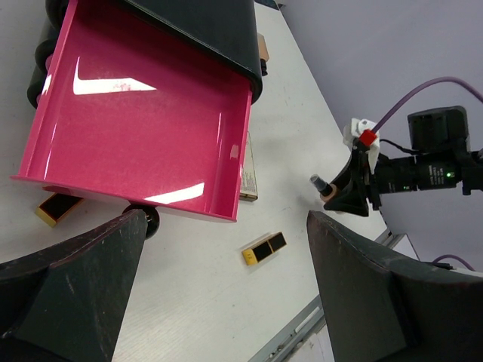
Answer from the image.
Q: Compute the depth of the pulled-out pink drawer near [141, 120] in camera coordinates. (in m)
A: 0.265
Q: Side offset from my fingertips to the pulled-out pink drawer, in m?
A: left: 0.080
